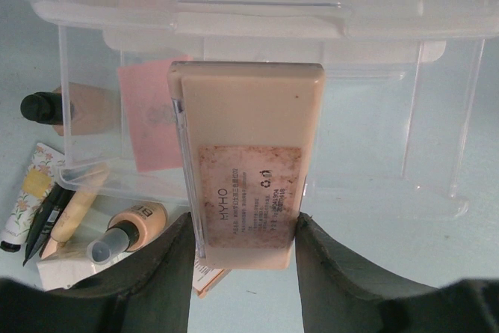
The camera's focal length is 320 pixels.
Between the flat beige palette at (249, 149) and the pink palette at (148, 117), the one closer to the gripper's fingertips is the flat beige palette.
Relative to the gripper's fingertips, the more distant of the white box at (65, 269) and the floral tube is the floral tube.
